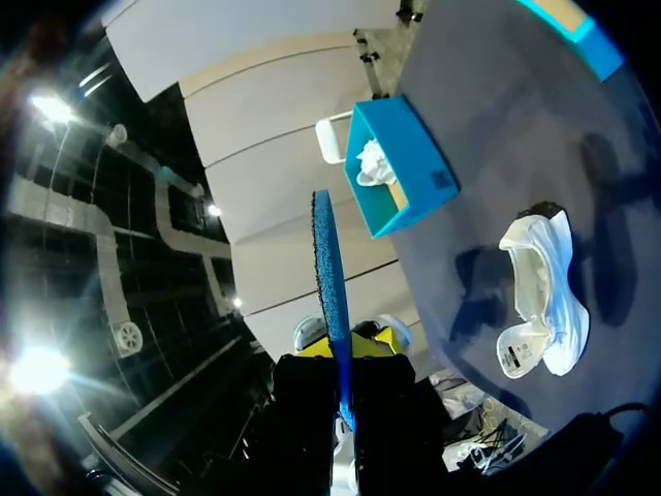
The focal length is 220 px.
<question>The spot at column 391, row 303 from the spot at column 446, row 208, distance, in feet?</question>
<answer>4.8 ft.</answer>
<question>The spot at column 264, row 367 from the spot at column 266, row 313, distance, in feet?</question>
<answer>18.2 ft.</answer>
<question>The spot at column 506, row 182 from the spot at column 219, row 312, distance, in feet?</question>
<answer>20.3 ft.</answer>
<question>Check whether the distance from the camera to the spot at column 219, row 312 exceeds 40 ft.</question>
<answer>No.</answer>
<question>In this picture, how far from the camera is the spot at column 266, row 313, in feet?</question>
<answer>5.4 ft.</answer>
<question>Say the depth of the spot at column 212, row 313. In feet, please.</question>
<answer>15.4 ft.</answer>
